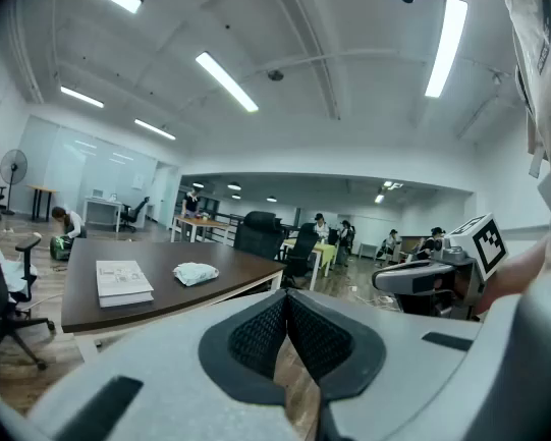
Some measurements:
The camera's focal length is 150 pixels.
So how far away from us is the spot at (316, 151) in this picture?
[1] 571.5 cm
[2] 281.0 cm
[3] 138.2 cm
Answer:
2
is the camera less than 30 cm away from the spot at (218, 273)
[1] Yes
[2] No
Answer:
2
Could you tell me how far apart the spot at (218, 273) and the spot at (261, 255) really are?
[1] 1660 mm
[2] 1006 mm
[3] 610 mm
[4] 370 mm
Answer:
3
